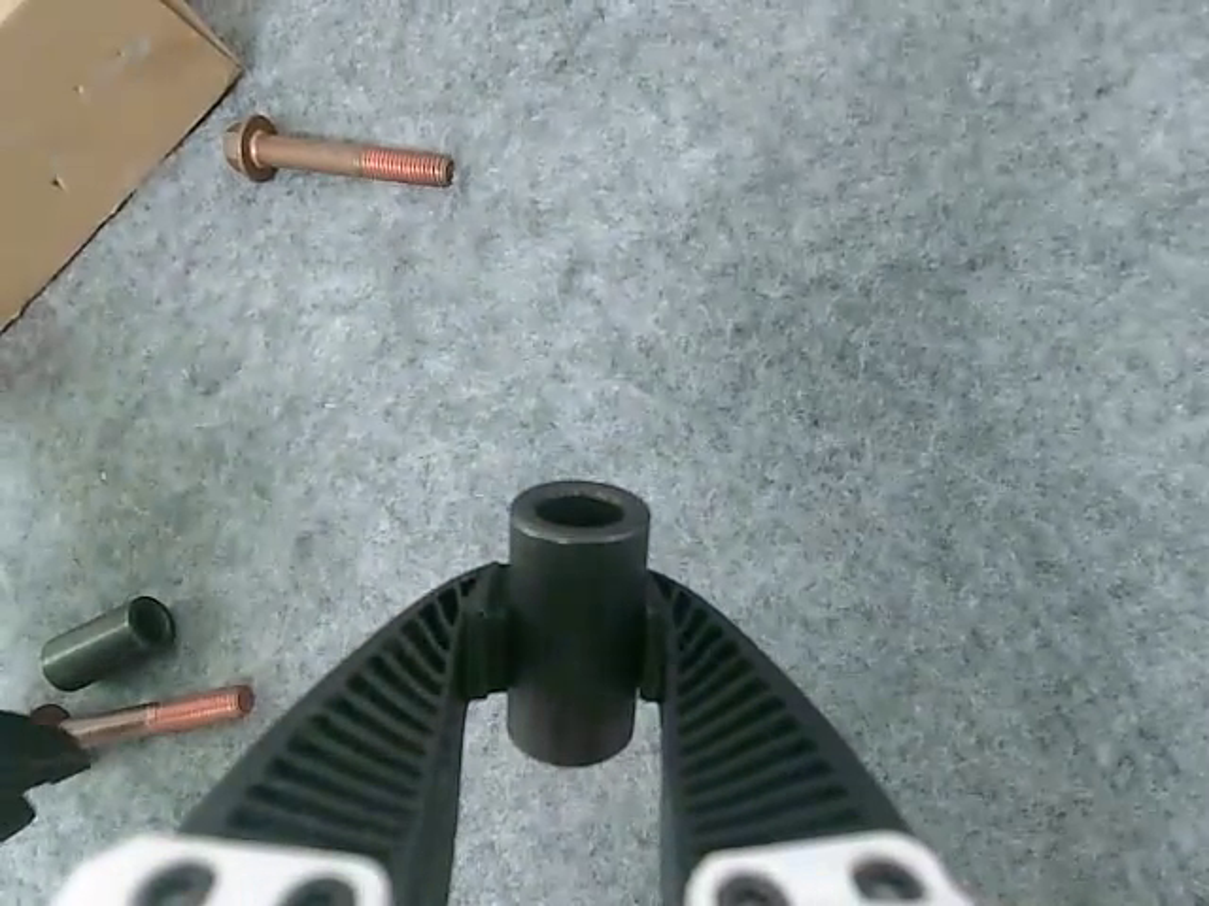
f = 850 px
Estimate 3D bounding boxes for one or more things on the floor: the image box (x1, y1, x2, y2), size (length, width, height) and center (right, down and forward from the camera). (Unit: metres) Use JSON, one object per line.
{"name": "copper bolt", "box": [223, 115, 455, 187], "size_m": [0.073, 0.019, 0.016], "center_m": [-0.082, -0.091, 0.269]}

